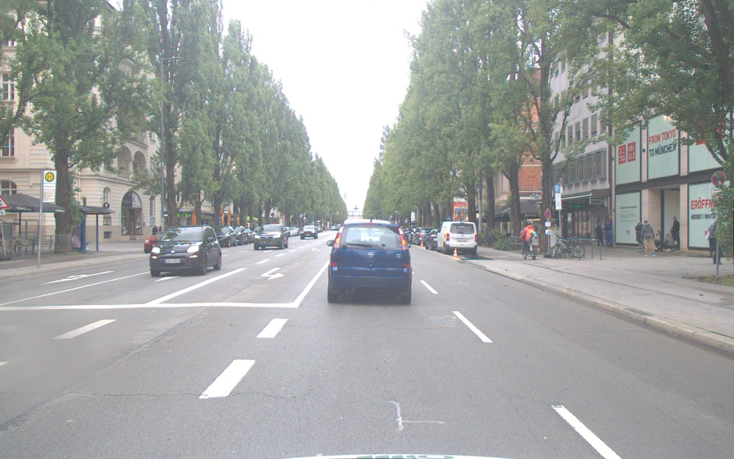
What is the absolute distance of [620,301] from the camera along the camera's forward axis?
12524 millimetres

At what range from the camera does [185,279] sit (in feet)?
58.8

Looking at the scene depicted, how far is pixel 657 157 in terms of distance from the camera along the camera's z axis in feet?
118

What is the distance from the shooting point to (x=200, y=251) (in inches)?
754

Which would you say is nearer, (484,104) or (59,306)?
(59,306)

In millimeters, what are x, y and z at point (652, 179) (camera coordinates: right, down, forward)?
(16589, -2595, 36635)

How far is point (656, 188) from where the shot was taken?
121ft

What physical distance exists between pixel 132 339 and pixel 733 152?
15.2 metres

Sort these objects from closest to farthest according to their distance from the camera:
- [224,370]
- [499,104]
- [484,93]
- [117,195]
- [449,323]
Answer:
[224,370] → [449,323] → [499,104] → [484,93] → [117,195]

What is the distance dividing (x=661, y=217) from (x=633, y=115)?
22443 millimetres

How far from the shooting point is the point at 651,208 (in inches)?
1461

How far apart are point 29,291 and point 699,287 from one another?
16894 millimetres

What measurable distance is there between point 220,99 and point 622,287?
55.3 metres

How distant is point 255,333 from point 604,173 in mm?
39656

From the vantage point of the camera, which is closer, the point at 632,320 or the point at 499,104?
the point at 632,320

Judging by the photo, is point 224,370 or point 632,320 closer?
point 224,370

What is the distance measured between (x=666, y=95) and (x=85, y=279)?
59.1 ft

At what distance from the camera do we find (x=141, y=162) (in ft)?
211

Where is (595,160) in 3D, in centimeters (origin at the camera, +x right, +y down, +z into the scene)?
(1619, -454, 4501)

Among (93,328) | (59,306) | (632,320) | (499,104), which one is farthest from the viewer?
(499,104)

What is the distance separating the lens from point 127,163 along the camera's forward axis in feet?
198

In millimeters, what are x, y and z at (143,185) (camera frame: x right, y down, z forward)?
(-19532, -3265, 52494)

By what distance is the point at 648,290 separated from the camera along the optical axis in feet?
49.3
